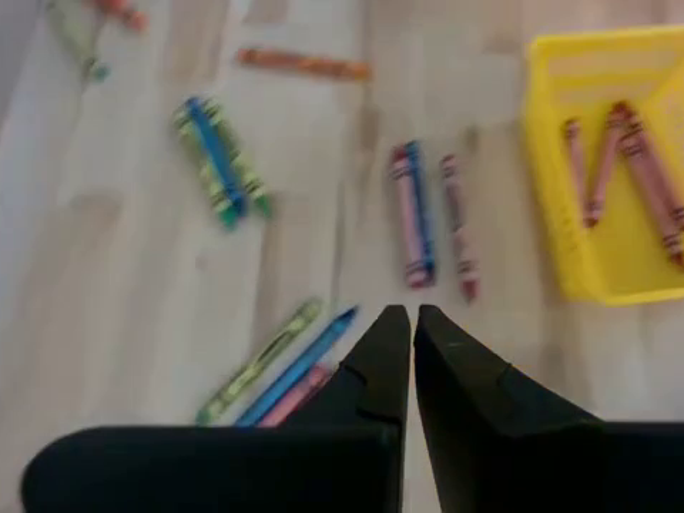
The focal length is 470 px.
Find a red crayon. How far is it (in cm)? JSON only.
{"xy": [468, 270], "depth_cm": 26.6}
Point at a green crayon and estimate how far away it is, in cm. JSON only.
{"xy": [307, 314], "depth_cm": 26.0}
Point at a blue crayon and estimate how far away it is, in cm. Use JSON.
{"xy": [211, 141], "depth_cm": 29.0}
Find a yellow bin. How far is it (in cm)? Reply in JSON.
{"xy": [664, 69], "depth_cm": 27.9}
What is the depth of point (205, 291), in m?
0.267
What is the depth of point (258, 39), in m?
0.322
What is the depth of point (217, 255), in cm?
27.3
